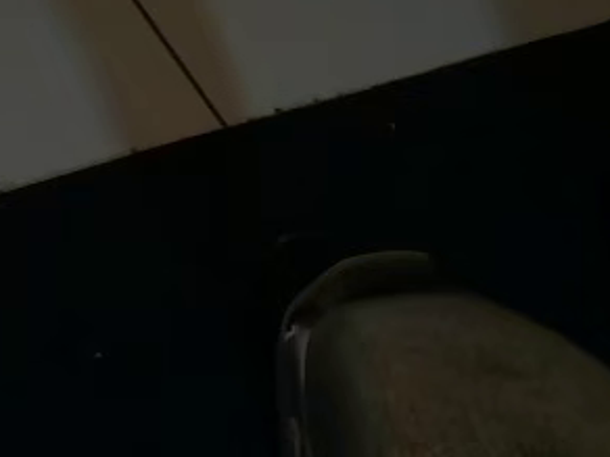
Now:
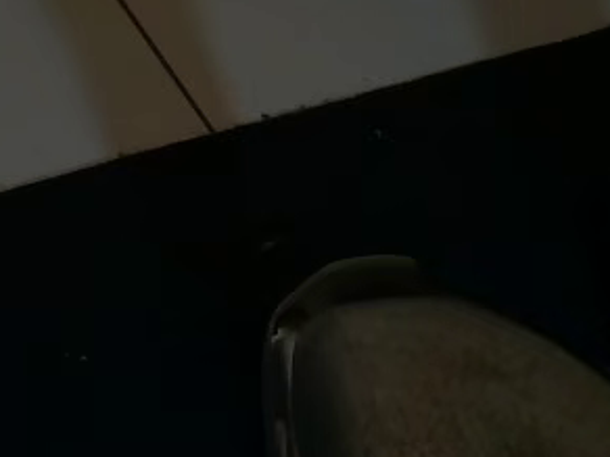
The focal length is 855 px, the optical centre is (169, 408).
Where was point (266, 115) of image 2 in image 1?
[279, 109]
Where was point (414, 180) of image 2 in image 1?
[429, 173]
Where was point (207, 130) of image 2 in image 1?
[220, 124]
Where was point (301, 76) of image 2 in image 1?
[315, 69]
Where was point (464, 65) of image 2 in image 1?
[480, 56]
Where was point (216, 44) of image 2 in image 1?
[228, 39]
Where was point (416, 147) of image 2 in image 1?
[431, 139]
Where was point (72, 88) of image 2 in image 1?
[84, 85]
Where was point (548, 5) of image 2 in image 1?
out of view
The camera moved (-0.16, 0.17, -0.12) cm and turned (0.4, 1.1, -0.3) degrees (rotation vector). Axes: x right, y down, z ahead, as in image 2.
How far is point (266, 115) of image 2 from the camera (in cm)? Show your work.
Same point in image 1: (279, 109)
Lens distortion: small
Corrected for the turn = (279, 109) rotated by (-0.4, -1.1, 0.3) degrees = (264, 117)
Disparity in x = 264 − 266 = -2 px, too small to triangulate
Depth by eye ≈ 53.2 cm
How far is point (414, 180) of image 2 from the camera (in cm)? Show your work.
Same point in image 1: (429, 173)
Lens distortion: small
Corrected for the turn = (429, 173) rotated by (-0.4, -1.1, 0.3) degrees = (412, 182)
Disparity in x = 412 − 414 = -2 px, too small to triangulate
Depth by eye ≈ 53.1 cm
